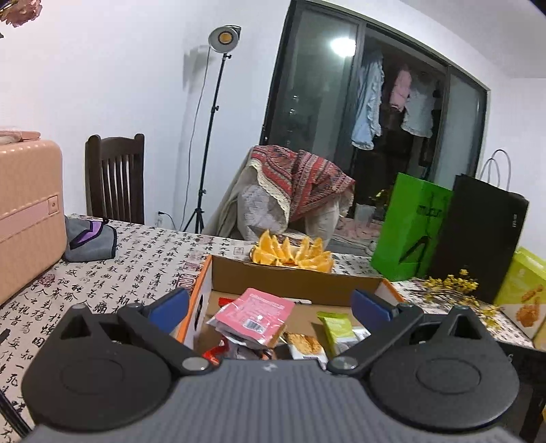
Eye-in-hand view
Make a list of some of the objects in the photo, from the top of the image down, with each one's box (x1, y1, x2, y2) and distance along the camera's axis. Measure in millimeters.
- dark wooden chair: [85, 134, 144, 224]; 798 mm
- red patterned blanket: [251, 145, 355, 221]; 1115 mm
- green paper bag: [371, 173, 452, 281]; 543 mm
- gray fabric pouch: [63, 217, 117, 262]; 453 mm
- orange slice: [258, 230, 275, 255]; 573 mm
- orange slice: [272, 235, 285, 262]; 579 mm
- orange slice: [294, 236, 310, 263]; 581 mm
- orange slice: [281, 237, 294, 264]; 571 mm
- orange slice: [308, 237, 323, 258]; 573 mm
- cardboard box: [175, 256, 404, 353]; 429 mm
- orange slice: [316, 258, 334, 273]; 509 mm
- pink snack package: [208, 288, 295, 349]; 288 mm
- green snack package: [317, 311, 359, 356]; 335 mm

